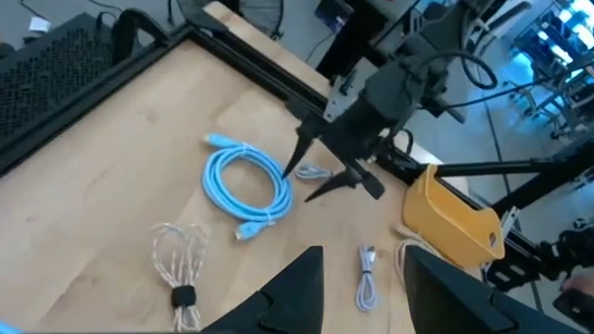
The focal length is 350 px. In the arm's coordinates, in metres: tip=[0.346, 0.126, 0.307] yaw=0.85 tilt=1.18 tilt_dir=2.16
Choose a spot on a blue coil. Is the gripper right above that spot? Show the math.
Blue coil: at (246, 187)
Spot straight below the gripper: below the image
Gap right in the image ≈ 0.030 m
Gap up in the image ≈ 0.301 m
Image right, in the arm's axes = (cos(yaw), sin(yaw)) = (cos(0.85), sin(0.85)) = (0.660, 0.751)
Image up, in the arm's axes = (-sin(yaw), cos(yaw)) = (-0.751, 0.660)
Move = gap right × image right + gap up × image up = 0.030 × (0.660, 0.751) + 0.301 × (-0.751, 0.660) = (-0.206, 0.221) m
New position = tip + move = (0.346, 0.126) + (-0.206, 0.221) = (0.140, 0.347) m
Length of the move = √((-0.206)² + 0.221²) = 0.302 m
Lined up (within 0.02 m)? 0.302 ≥ 0.02, so no
